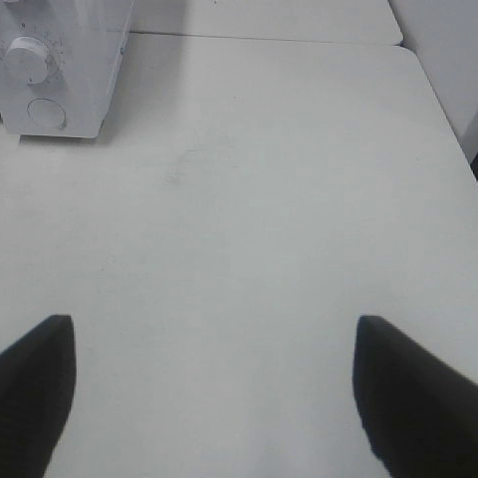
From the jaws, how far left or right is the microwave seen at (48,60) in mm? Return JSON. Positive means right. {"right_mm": -140}
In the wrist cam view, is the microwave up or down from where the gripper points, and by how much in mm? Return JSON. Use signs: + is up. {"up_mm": 47}
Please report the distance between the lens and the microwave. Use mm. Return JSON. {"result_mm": 437}
